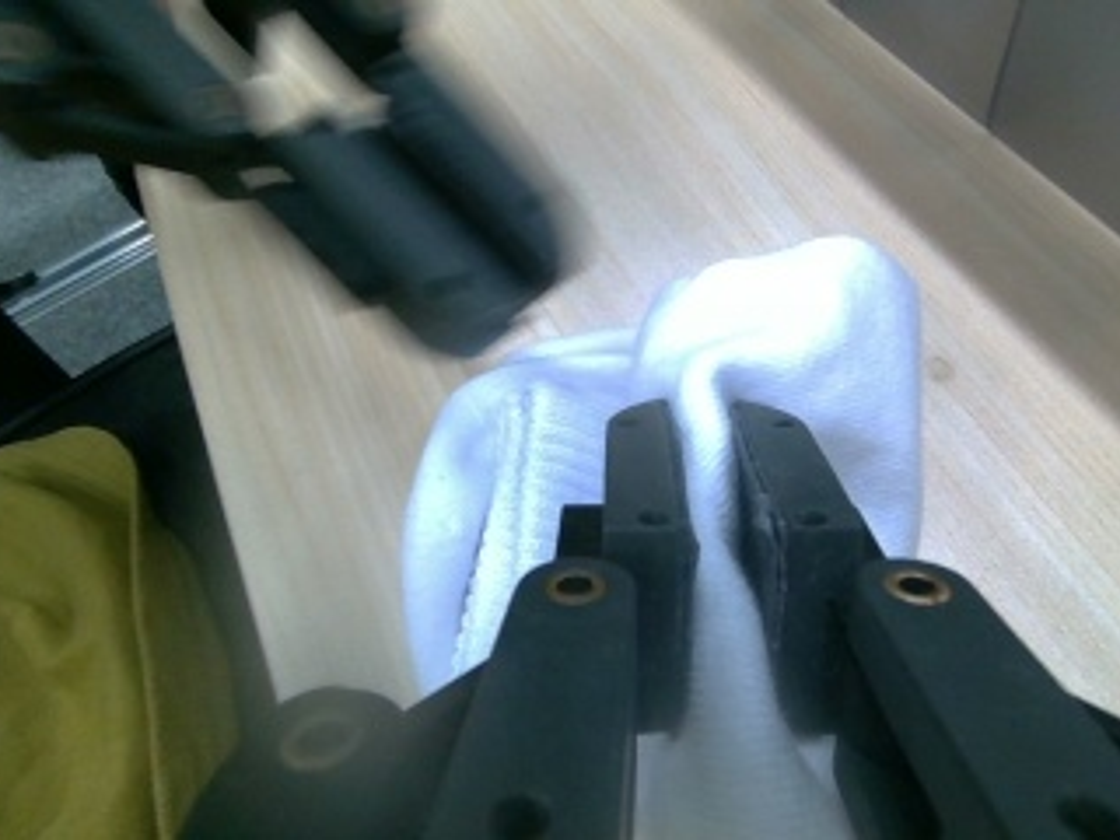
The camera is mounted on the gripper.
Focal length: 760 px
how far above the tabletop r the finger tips around 4.5 cm
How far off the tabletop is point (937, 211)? around 0.0 cm
